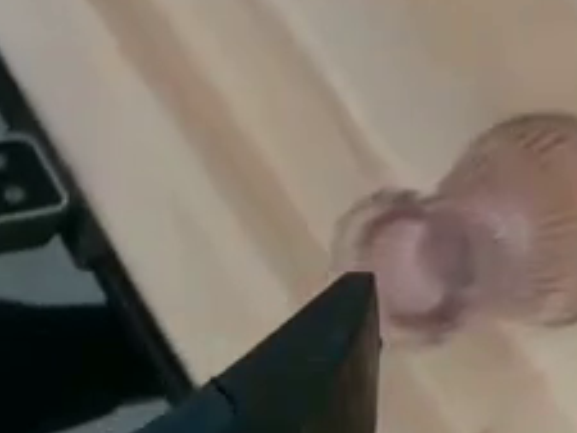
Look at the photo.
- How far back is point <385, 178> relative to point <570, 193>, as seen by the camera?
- 5.6 centimetres
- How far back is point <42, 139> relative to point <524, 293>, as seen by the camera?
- 17.9 centimetres
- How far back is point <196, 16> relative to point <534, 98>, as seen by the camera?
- 8.8 centimetres
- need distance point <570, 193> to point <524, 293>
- 3.8 centimetres
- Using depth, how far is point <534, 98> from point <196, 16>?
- 15.4 centimetres
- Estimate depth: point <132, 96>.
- 38.5 centimetres
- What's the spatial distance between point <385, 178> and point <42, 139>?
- 18.8 centimetres
